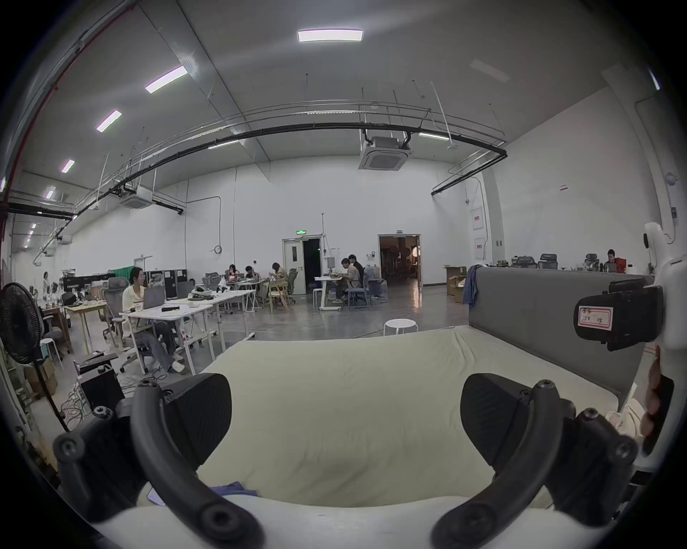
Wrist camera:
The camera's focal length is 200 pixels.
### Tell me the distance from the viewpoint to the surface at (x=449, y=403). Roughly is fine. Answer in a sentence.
From where the picture was taken, the surface at (x=449, y=403) is about 66 centimetres away.

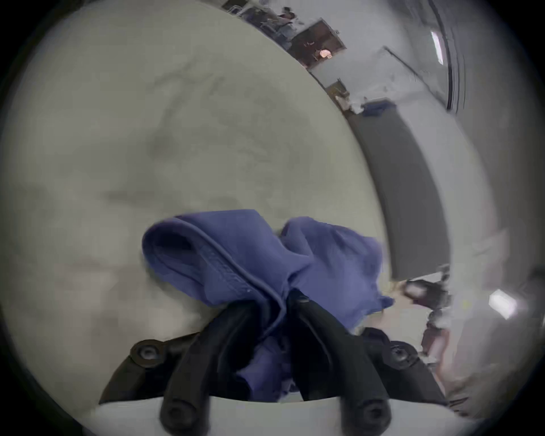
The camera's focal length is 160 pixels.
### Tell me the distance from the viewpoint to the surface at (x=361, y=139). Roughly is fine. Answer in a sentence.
From where the picture was taken, the surface at (x=361, y=139) is about 119 centimetres away.

